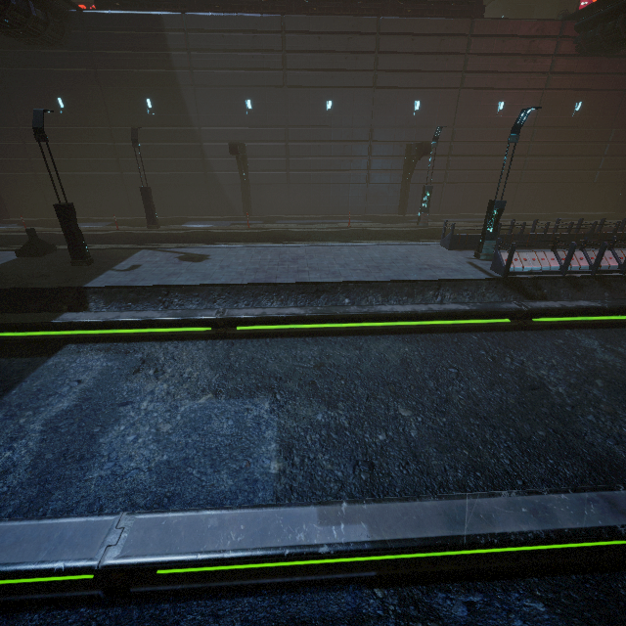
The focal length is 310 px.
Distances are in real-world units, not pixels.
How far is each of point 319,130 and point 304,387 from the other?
20.4m

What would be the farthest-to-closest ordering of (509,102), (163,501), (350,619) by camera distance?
(509,102)
(163,501)
(350,619)

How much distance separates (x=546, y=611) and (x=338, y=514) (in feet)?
8.88

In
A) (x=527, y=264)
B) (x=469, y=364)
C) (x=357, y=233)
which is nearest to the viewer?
(x=469, y=364)

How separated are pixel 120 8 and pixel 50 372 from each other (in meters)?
23.2

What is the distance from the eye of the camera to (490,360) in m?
8.96

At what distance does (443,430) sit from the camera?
6.66 metres

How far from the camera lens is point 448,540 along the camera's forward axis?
13.4 ft

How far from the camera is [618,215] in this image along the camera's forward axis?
24.3m

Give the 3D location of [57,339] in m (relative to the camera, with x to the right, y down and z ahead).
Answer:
(-7.98, 0.84, 9.77)

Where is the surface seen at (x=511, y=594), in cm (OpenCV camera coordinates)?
(259, 367, 409)

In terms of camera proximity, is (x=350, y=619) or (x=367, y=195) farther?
(x=367, y=195)

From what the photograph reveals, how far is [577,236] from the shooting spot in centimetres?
1553

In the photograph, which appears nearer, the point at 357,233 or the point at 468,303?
the point at 468,303

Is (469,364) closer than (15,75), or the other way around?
(469,364)

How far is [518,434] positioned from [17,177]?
32.3 m

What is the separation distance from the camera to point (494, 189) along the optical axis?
2469 cm

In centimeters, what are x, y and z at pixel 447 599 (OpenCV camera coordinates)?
(174, 370, 404)

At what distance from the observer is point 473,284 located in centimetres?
1187

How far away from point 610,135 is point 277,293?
1147 inches

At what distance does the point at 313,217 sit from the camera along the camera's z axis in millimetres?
23672

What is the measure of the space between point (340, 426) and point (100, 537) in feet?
14.2

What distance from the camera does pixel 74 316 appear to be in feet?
32.3
